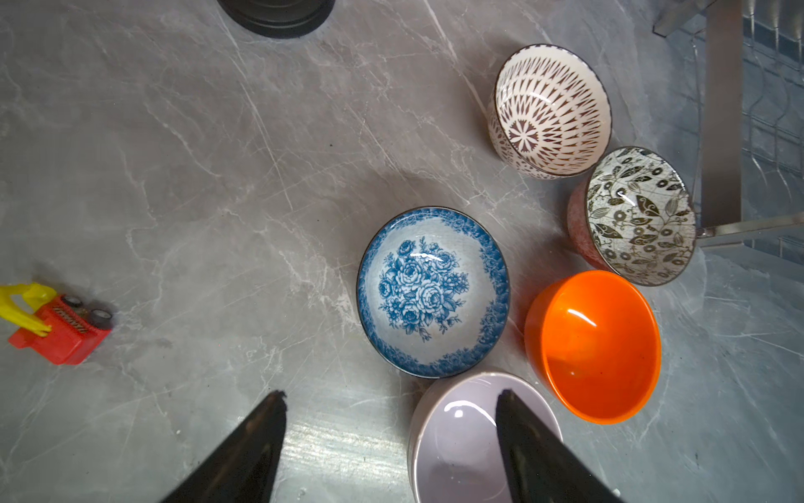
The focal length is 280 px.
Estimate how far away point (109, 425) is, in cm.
20.8
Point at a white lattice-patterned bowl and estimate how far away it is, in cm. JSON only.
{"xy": [548, 103], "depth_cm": 28.3}
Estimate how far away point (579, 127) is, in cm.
27.1
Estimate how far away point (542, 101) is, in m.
0.284
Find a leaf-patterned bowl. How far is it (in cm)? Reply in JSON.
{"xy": [629, 213], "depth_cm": 29.2}
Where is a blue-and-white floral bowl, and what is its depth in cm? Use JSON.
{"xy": [434, 290], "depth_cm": 25.6}
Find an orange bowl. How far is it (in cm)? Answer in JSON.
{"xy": [593, 344], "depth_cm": 26.1}
